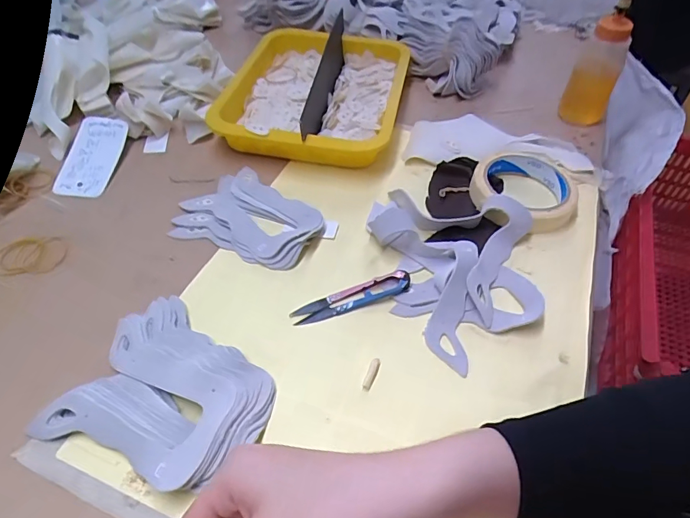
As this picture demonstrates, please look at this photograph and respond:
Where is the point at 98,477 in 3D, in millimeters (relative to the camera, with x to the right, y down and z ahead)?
(-157, 139, 290)

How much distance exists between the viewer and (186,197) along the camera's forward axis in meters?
0.457

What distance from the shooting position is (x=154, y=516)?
10.85 inches

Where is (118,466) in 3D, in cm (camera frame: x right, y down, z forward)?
(-14.6, 13.4, 29.4)

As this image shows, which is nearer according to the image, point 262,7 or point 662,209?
point 262,7

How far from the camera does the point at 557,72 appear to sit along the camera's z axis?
0.663m

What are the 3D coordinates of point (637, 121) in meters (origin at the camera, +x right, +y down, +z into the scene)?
(0.486, -0.229, 0.759)

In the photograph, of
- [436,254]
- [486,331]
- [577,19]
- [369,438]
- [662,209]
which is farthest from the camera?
[662,209]

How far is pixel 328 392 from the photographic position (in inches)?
12.79

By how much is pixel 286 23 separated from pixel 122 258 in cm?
45.2

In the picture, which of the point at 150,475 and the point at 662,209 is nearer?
the point at 150,475

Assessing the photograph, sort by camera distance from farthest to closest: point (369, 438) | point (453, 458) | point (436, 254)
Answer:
point (436, 254)
point (369, 438)
point (453, 458)

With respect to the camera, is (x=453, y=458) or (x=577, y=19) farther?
(x=577, y=19)

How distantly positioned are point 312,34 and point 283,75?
83mm

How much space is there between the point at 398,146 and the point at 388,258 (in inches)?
6.31

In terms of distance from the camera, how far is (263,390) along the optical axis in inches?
12.67

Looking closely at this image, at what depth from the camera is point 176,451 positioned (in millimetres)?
281

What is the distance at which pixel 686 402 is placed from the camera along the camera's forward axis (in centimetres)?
27.5

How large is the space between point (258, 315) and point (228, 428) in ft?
0.328

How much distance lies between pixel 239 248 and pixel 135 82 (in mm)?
309

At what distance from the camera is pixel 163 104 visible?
1.788 feet

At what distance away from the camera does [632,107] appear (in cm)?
75.0

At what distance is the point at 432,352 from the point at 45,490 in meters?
0.270
